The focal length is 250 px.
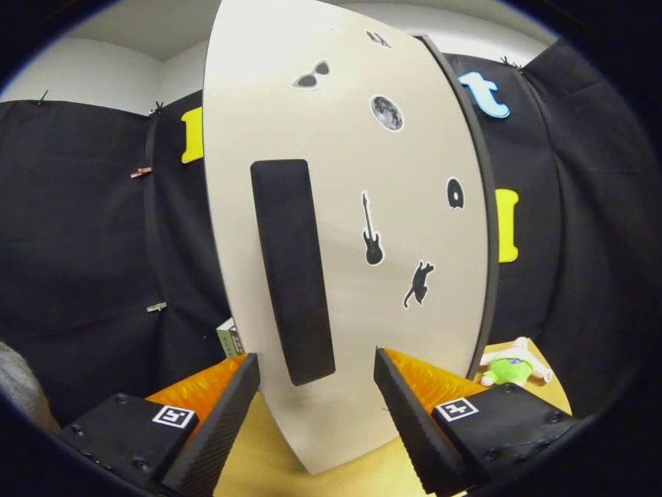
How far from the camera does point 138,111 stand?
72.9cm

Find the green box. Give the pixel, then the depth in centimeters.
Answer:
[228,338], 57.5 centimeters

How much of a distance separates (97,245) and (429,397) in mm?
1031

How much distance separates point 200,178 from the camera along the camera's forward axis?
2.647 feet

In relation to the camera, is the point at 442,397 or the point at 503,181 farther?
the point at 503,181

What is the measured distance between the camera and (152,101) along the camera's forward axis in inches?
30.62

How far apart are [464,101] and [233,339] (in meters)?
0.750

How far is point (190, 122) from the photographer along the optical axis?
0.764 m

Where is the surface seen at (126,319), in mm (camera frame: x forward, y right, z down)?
(691, -785, 316)

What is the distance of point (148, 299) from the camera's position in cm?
81.3

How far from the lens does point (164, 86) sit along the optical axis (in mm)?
758

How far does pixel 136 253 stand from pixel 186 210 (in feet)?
0.971

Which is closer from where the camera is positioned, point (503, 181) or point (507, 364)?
point (507, 364)

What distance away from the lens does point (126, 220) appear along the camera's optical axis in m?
0.737

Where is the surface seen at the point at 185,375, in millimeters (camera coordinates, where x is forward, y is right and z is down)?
(894, -680, 698)

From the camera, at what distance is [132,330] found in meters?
0.703

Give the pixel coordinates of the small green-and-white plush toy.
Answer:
(514, 364)

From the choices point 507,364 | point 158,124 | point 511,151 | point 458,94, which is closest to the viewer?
point 458,94

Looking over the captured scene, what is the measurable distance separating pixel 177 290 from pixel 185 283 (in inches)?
2.18
